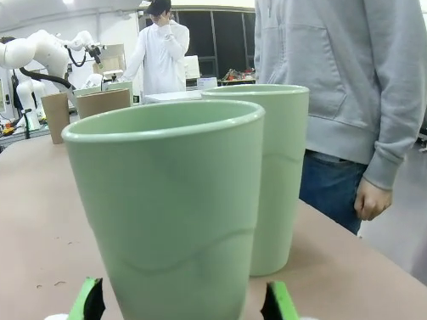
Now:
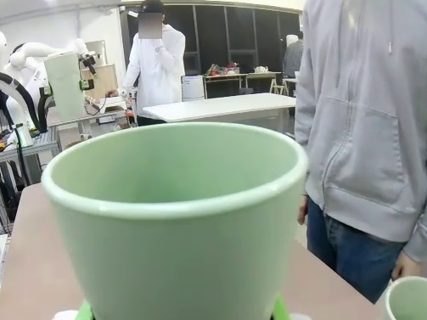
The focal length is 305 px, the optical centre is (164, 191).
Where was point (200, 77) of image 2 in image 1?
[215, 79]
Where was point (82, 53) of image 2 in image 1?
[88, 44]
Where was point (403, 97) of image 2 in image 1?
[326, 6]
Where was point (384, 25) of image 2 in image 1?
out of view
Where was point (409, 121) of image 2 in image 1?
[338, 29]
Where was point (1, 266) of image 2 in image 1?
out of view
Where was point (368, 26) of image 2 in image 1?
out of view
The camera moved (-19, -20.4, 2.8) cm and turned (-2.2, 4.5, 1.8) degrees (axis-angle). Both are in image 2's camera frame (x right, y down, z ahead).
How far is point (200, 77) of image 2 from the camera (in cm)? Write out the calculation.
Match in image 1: (215, 79)
Lens distortion: too large to triangulate
Depth ≈ 503.2 cm
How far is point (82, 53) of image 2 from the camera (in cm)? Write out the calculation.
Match in image 1: (88, 44)
Lens distortion: too large to triangulate
Depth ≈ 202.5 cm
